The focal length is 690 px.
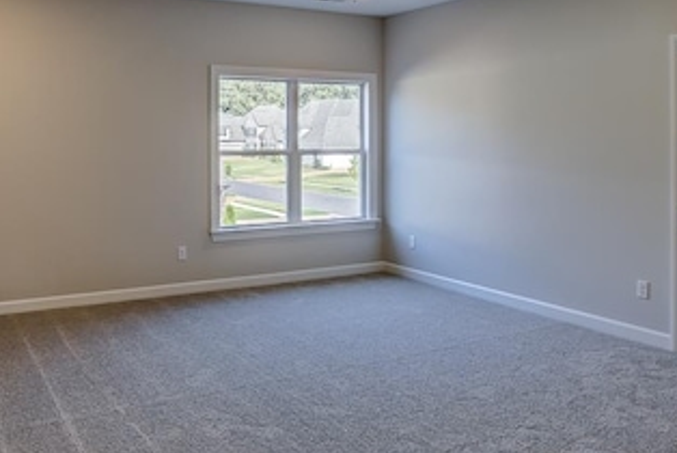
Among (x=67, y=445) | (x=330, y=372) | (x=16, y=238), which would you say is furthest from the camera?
(x=16, y=238)

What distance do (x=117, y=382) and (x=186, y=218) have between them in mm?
2330

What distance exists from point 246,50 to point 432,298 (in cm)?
279

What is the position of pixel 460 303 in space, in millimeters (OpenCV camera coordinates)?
(1009, 627, 6184)

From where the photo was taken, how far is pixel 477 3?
6123 millimetres

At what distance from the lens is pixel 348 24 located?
6.91 m

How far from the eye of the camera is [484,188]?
6264 mm

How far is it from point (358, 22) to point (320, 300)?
2.89 metres

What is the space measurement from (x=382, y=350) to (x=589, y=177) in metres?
2.09

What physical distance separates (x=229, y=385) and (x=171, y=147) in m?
2.62

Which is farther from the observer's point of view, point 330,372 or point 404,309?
point 404,309

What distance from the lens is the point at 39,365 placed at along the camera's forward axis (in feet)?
13.9

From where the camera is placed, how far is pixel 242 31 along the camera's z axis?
624 centimetres

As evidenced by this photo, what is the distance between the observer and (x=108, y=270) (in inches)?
228

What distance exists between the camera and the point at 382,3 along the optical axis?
6346 mm

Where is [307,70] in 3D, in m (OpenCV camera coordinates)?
(-0.32, -1.54, 6.69)

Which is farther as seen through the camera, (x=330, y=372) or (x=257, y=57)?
(x=257, y=57)

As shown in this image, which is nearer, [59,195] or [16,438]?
[16,438]

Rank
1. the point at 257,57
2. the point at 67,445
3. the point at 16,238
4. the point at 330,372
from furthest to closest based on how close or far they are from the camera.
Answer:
the point at 257,57, the point at 16,238, the point at 330,372, the point at 67,445

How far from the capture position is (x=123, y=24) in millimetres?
5614

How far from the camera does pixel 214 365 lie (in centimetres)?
439

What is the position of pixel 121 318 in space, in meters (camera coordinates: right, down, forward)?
(-1.70, 0.71, 5.35)

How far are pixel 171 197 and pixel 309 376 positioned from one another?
2457 mm
